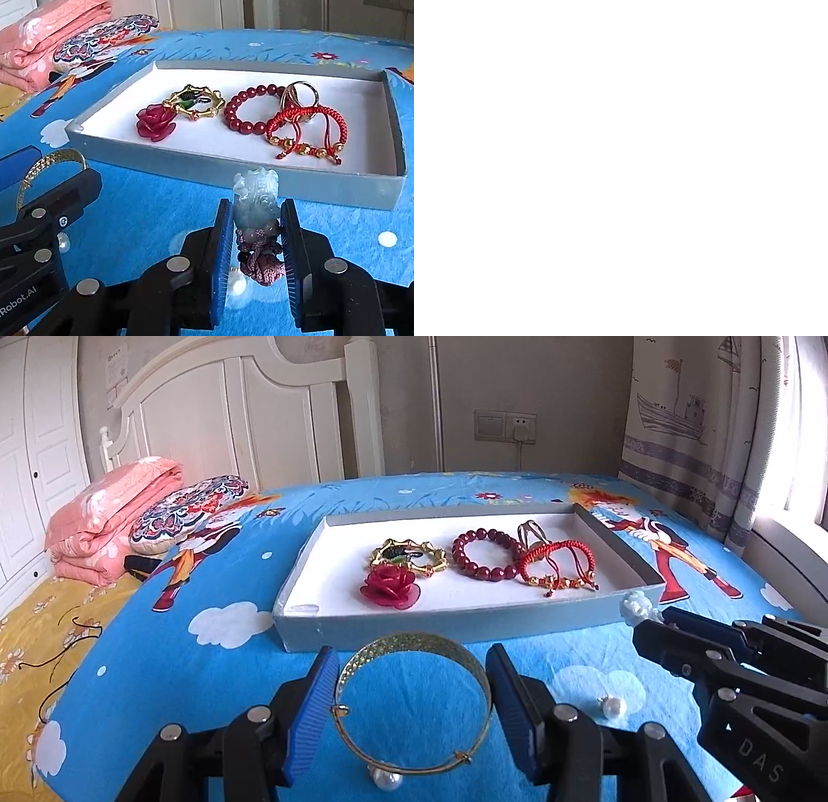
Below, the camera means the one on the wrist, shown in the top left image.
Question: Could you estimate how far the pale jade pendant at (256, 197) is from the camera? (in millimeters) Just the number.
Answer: 122

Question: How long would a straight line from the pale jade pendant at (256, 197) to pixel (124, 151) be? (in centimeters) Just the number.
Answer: 14.8

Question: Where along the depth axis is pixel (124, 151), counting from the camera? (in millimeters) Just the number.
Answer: 238

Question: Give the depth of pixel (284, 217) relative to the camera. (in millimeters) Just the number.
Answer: 105

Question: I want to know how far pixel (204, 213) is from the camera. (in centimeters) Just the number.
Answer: 20.4

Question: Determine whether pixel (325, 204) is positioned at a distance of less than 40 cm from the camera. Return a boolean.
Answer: true

